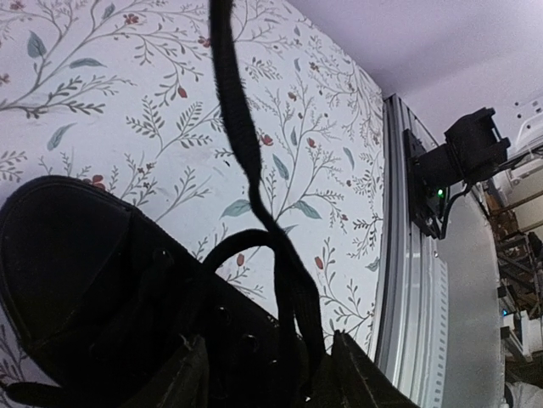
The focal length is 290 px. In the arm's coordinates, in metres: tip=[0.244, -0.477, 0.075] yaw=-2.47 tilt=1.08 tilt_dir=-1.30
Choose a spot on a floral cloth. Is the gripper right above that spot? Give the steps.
Floral cloth: pixel (110, 105)
Going straight down, the gripper lands at: (256, 346)
Error right in the picture ≈ -0.080 m
Error up in the picture ≈ 0.132 m
Picture right, in the arm's axes = (cos(yaw), sin(yaw)) = (cos(-2.47), sin(-2.47)) = (-0.783, -0.622)
Picture up, in the arm's axes = (-sin(yaw), cos(yaw)) = (0.622, -0.783)
Move = error right * picture right + error up * picture up = -0.080 * (-0.783, -0.622) + 0.132 * (0.622, -0.783) = (0.145, -0.054) m
New position = tip + move = (0.244, -0.477) + (0.145, -0.054) = (0.389, -0.531) m
Distance to move = sqrt(0.145^2 + (-0.054)^2) = 0.155 m
Lined up (within 0.02 m)? 0.155 >= 0.02, so no
